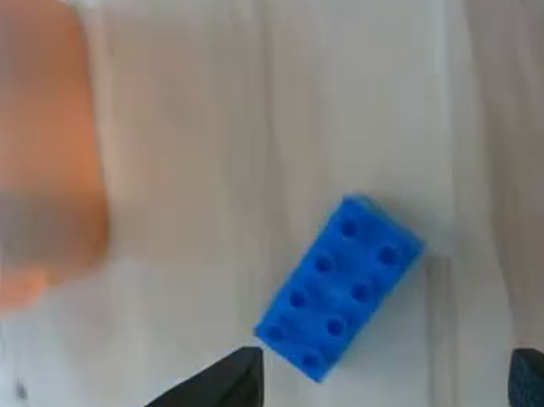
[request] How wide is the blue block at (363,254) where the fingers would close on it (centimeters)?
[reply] Approx. 3.2 centimeters
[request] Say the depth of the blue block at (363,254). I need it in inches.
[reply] Approx. 8.0 inches
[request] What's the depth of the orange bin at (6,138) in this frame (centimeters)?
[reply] Approx. 18.0 centimeters
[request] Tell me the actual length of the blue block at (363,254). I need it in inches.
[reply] Approx. 2.5 inches
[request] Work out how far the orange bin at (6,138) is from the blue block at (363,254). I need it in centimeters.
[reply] Approx. 12.4 centimeters
